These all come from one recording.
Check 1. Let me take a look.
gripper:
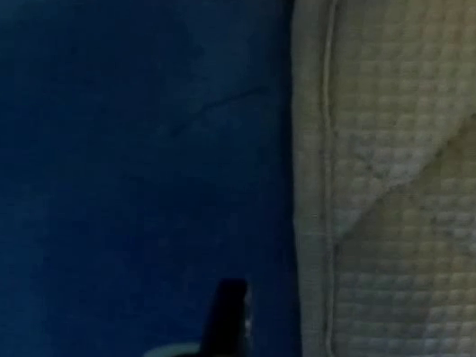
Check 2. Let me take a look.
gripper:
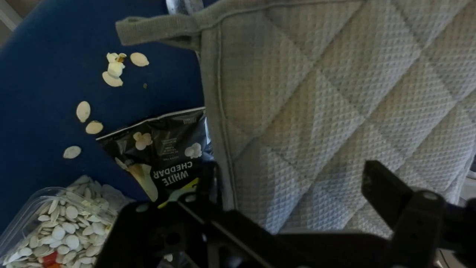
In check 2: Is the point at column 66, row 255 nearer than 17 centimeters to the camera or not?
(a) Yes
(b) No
b
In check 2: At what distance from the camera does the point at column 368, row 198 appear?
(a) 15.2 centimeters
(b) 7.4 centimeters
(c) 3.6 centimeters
a
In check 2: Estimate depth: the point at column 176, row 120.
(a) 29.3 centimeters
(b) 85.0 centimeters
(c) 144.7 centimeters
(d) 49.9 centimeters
a
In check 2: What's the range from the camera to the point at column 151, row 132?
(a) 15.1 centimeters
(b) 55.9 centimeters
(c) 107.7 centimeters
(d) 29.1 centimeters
d
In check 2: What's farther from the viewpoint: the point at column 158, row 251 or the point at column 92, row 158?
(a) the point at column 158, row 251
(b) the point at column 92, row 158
b
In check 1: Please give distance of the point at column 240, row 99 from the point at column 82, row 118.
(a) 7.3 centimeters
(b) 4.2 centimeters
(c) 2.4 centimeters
b
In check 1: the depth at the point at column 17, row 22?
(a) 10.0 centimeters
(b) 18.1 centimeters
b
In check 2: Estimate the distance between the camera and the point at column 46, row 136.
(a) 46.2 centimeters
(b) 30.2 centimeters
b
